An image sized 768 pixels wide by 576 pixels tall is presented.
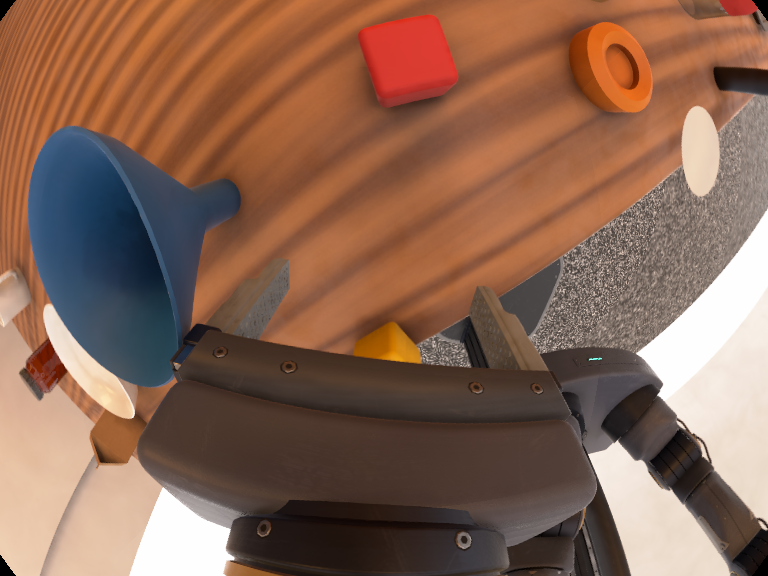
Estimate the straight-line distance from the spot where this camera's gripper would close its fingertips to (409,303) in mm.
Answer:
62

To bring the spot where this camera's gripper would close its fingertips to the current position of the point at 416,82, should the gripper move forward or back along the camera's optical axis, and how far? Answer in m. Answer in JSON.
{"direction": "back", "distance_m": 0.053}

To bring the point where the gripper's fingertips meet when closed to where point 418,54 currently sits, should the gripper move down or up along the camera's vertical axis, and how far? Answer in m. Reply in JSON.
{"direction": "up", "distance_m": 0.113}

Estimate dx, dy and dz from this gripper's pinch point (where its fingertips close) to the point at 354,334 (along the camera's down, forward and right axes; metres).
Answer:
(0.040, 0.073, -0.024)

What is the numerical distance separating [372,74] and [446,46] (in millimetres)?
40

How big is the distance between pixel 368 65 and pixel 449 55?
0.133ft

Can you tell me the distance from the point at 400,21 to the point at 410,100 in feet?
0.166

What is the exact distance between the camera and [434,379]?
0.238 ft

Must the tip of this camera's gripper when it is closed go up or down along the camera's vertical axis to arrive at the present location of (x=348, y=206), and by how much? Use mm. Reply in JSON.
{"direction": "up", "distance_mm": 55}

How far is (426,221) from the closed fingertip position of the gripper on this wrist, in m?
0.060

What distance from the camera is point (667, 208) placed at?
961mm

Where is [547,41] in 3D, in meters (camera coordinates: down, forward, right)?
(-0.172, 0.118, 0.114)

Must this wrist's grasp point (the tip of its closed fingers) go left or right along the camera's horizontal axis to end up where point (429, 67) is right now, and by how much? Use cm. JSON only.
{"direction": "right", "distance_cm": 2.3}

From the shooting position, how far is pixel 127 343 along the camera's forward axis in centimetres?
10.5

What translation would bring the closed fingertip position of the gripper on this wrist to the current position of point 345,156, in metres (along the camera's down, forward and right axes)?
(-0.085, 0.005, -0.024)

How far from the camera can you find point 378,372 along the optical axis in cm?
7.2

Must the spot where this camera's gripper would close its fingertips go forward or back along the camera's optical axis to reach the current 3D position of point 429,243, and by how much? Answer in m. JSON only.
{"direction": "forward", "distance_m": 0.033}

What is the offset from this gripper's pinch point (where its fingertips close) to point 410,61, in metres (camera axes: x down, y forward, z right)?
(-0.109, -0.059, 0.014)

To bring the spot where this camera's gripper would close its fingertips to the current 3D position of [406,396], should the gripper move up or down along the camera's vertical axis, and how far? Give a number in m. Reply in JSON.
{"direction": "down", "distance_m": 0.027}

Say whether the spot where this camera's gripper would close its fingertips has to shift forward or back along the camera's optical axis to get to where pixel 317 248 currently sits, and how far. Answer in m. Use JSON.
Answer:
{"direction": "forward", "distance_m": 0.036}
